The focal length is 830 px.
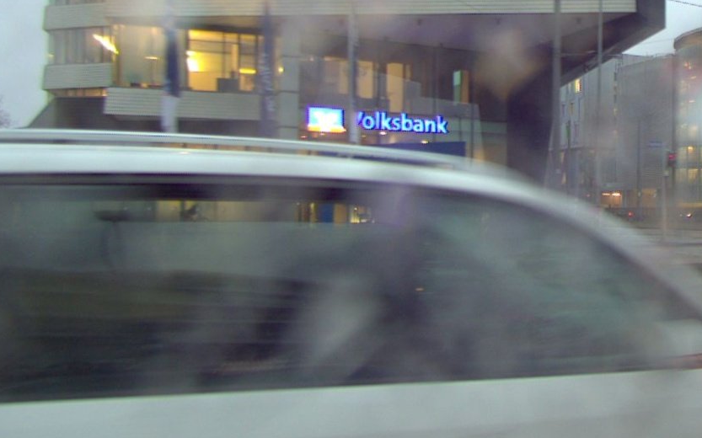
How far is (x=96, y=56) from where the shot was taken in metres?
56.0

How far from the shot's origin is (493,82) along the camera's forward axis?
41.0 m

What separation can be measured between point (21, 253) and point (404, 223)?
0.90 metres

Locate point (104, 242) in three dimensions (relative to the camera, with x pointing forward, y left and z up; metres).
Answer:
(2.12, 0.56, -0.05)

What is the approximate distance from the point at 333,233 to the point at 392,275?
0.63ft

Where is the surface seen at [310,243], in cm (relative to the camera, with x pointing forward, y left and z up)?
(227, 10, -6)

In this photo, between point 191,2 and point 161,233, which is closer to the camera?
point 161,233

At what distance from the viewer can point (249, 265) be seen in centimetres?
224

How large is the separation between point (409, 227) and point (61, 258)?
2.76 ft

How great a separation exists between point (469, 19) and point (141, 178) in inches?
1287

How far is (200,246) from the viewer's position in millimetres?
2168

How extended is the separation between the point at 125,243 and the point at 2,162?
313 mm

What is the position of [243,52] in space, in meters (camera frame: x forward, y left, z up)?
(36.33, 4.30, 6.73)

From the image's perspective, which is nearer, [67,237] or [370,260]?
[67,237]

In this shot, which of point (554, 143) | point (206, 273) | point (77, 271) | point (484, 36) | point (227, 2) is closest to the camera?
point (77, 271)

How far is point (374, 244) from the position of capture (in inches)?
89.8

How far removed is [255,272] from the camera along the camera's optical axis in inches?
89.0

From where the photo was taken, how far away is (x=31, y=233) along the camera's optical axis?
2.09m

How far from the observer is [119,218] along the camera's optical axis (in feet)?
7.05

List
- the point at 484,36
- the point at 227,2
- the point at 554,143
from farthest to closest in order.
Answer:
the point at 484,36, the point at 227,2, the point at 554,143

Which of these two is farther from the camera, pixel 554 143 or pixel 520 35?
pixel 520 35

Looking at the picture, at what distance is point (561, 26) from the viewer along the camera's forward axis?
33.8 metres

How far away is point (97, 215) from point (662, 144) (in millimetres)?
28369
